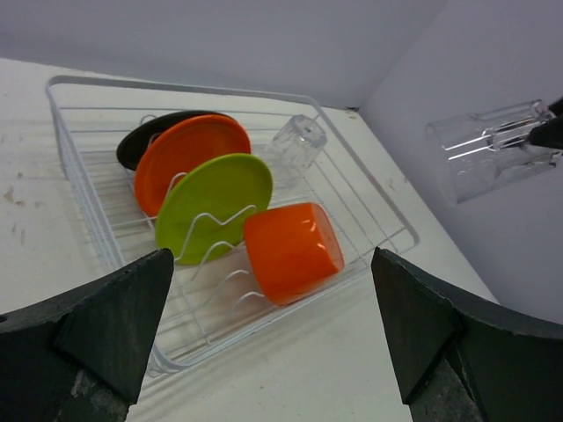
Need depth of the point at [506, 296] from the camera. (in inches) roughly 30.6 in
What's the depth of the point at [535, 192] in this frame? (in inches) roughly 28.5 in
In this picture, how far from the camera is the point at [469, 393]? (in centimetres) roughly 6.9 cm
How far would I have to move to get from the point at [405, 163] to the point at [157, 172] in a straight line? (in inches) roughly 28.9 in
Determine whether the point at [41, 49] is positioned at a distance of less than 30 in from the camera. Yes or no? yes
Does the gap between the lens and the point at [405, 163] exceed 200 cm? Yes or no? no
